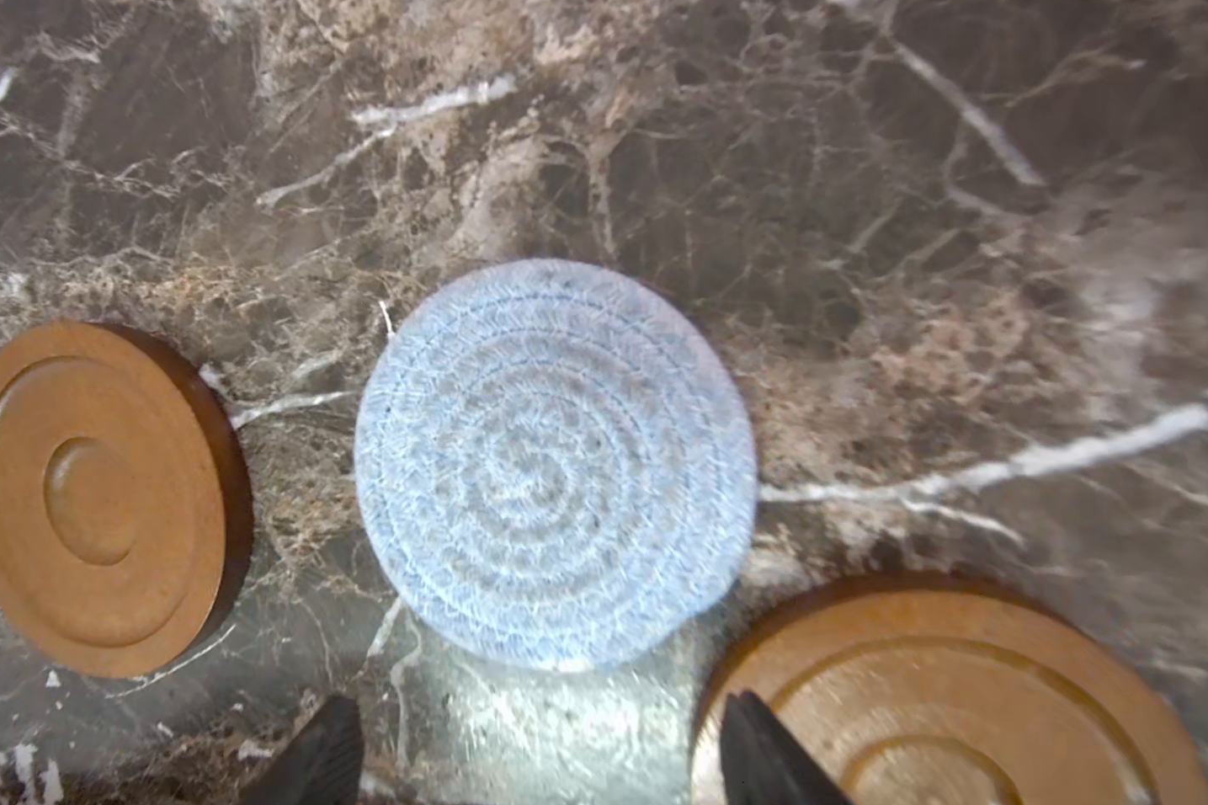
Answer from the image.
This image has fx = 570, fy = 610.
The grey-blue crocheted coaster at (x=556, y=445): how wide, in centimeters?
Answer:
10.6 centimeters
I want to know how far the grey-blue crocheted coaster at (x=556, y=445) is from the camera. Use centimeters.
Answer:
14.9 centimeters
